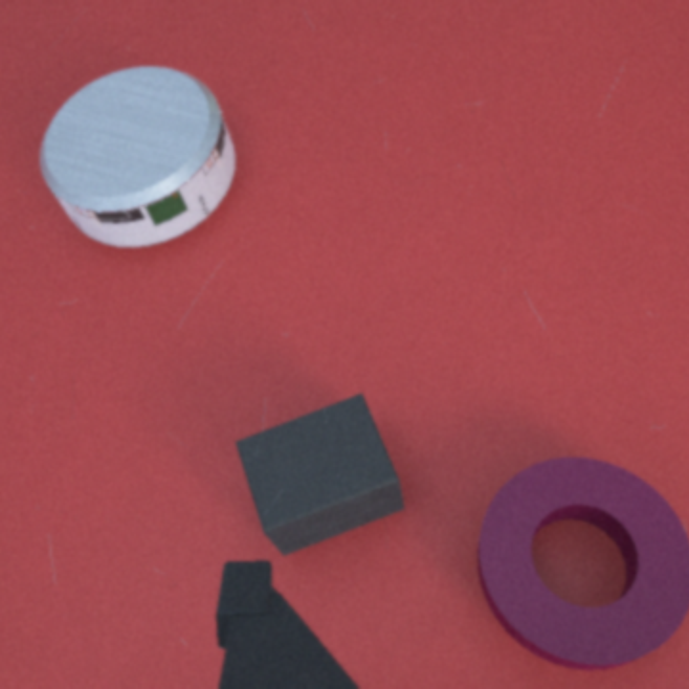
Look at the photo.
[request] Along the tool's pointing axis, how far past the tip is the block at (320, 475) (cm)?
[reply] 11.3
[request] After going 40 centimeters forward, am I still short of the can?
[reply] no
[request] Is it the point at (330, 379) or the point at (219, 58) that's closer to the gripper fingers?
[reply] point at (330, 379)
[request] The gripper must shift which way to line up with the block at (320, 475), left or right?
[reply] right
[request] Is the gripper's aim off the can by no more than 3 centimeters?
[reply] no
